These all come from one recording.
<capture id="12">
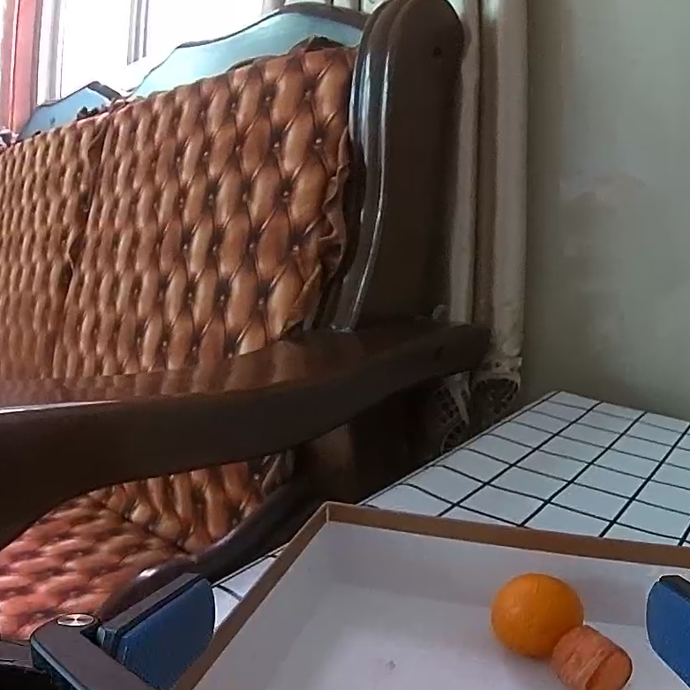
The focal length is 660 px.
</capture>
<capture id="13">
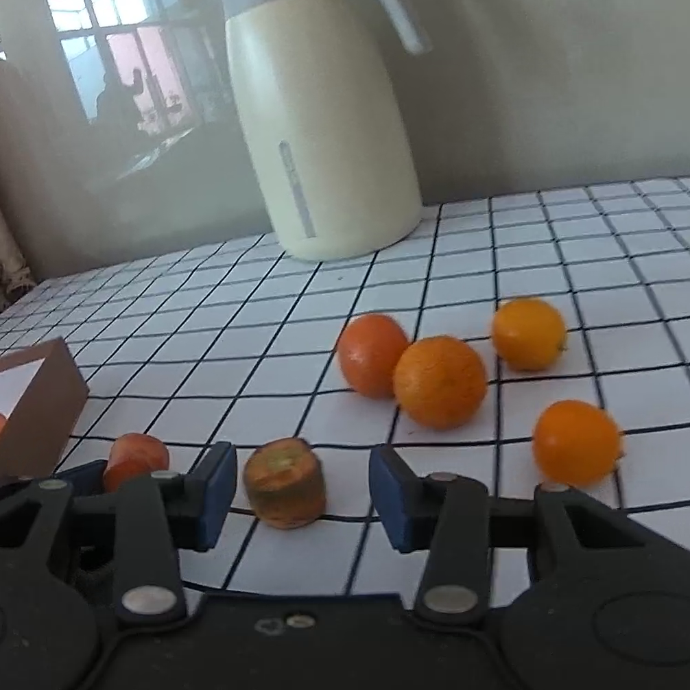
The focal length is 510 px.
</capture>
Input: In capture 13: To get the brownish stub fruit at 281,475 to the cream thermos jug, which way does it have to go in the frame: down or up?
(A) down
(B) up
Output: B
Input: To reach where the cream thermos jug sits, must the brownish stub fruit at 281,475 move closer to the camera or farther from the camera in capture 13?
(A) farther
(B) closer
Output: A
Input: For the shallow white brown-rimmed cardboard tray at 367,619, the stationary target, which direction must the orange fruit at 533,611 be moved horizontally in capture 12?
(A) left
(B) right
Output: A
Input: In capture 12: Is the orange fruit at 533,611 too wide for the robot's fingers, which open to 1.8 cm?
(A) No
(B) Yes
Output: B
